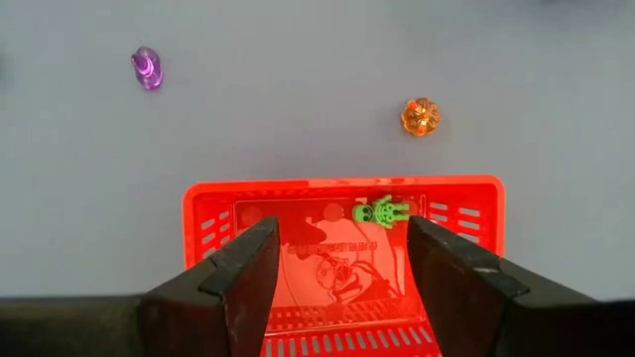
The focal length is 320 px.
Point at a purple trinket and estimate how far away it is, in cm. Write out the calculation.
Position in the image: (146, 64)
Edge pixels: (140, 47), (154, 88)
Apparent size = √((154 - 140)² + (88 - 47)²) = 43 px
Actual size ≈ 2.4 cm
Distance from the camera = focal length × actual size / apparent size = 320 × 2.4 / 43 = 17.9 cm
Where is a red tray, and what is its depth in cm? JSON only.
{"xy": [347, 308], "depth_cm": 20.6}
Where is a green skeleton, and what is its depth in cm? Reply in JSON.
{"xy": [380, 213], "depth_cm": 19.6}
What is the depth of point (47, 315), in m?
0.034
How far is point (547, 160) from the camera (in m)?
0.228
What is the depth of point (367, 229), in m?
0.206
